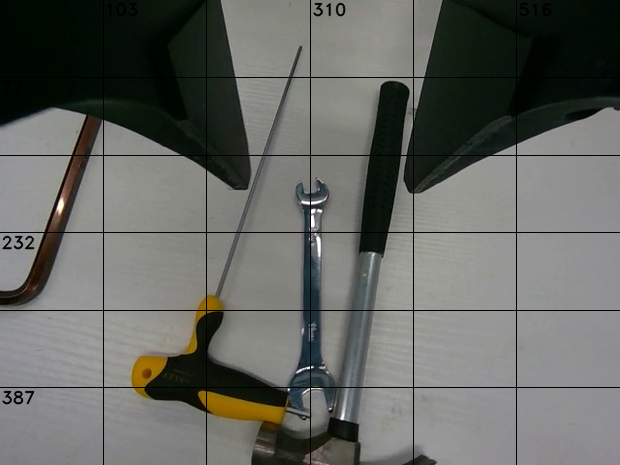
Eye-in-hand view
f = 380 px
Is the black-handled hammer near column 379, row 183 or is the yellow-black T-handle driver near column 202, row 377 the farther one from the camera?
black-handled hammer
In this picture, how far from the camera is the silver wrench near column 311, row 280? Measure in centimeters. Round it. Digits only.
21
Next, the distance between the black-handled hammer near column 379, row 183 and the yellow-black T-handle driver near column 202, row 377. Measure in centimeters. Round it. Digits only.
14
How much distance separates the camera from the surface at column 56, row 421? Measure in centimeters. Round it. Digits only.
18
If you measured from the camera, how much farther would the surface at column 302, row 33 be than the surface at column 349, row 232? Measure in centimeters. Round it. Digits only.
7
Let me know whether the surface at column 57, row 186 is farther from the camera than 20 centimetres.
yes
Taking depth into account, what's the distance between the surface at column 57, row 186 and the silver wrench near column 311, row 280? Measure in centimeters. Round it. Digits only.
17
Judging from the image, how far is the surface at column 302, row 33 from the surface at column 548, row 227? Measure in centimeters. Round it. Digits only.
22
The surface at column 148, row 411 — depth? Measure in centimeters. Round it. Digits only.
19
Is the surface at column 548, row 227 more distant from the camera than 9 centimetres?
yes
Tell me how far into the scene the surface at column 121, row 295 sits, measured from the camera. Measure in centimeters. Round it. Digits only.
21
